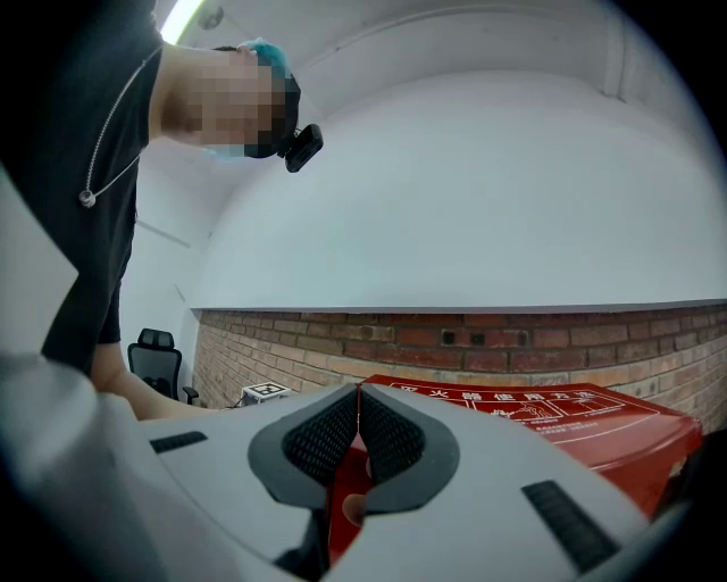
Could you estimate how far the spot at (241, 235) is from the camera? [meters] It's 0.948 m away.
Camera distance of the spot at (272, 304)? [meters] It's roughly 0.584 m from the lens.
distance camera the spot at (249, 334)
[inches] 33.8 in or so.
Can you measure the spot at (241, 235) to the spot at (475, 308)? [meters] I get 1.266 m.
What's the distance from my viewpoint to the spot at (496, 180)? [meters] It's about 0.332 m away.
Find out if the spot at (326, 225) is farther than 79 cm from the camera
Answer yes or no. No
